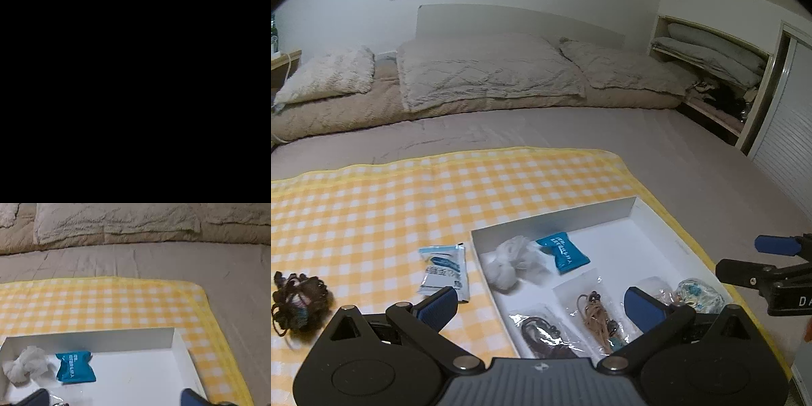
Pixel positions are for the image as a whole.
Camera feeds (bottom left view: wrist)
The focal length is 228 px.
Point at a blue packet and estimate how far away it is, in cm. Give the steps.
Location: (75, 367)
Opposite edges: (58, 369), (90, 366)
Apparent span = √((90 − 58)² + (369 − 366)²) = 32 px
Physical span ≈ 5.5 cm
Depth = focal length × physical span ÷ apparent span = 228 × 5.5 ÷ 32 = 39.2 cm
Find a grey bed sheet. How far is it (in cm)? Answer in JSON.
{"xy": [265, 306], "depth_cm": 53.3}
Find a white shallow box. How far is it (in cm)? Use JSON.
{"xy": [88, 340], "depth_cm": 40.6}
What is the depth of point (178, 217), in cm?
84.4
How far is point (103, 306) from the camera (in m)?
0.54
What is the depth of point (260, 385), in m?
0.35
